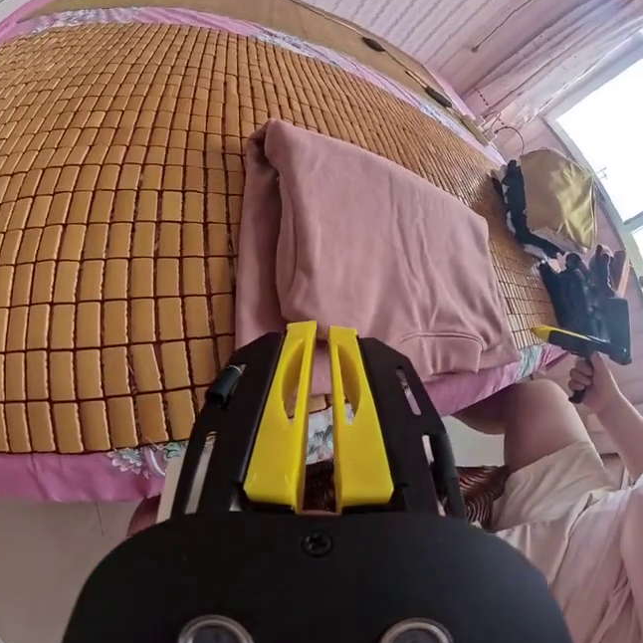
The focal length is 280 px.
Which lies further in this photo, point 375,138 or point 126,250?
point 375,138

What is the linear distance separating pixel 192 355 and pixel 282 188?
223 millimetres

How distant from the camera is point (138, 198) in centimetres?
26.7

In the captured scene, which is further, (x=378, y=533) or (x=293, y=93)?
(x=293, y=93)

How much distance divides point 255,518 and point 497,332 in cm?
60.0

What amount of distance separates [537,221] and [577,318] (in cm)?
42.3

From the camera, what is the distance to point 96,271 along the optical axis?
0.736ft

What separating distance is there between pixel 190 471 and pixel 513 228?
114.2 centimetres

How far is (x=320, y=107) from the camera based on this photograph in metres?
0.532

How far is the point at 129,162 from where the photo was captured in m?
0.273

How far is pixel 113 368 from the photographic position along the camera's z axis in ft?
0.691

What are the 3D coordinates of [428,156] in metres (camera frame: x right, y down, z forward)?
(0.311, -0.483, 0.707)

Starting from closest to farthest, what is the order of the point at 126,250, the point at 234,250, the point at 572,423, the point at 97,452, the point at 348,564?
the point at 348,564 < the point at 97,452 < the point at 126,250 < the point at 234,250 < the point at 572,423

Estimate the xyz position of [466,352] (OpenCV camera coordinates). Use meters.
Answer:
(0.233, 0.050, 0.417)

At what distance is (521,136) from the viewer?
1.625 m

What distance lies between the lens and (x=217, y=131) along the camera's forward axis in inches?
13.90

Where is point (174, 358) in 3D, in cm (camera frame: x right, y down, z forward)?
(-13.6, 3.4, 23.9)

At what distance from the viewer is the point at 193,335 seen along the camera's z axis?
0.255 meters

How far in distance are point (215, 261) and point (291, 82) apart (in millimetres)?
544

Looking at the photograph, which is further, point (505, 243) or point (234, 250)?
point (505, 243)

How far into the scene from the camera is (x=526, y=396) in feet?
1.911

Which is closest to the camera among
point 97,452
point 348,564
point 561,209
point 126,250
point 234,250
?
point 348,564

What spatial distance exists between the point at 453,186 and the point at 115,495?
95.8 cm
